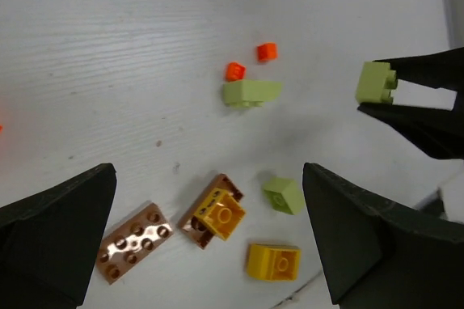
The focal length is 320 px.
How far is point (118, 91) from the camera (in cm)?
25.6
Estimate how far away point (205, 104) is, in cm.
29.8
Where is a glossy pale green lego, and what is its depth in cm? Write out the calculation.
Position in the image: (377, 80)
Opposite edges: (376, 62), (376, 102)
Span in pixels = 102 - 62 = 40 px
Physical span ~ 3.4 cm
Distance = focal length * physical span / span in pixels = 320 * 3.4 / 40 = 27.2 cm
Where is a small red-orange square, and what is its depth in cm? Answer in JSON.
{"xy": [267, 50], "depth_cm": 31.9}
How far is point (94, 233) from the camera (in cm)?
12.7
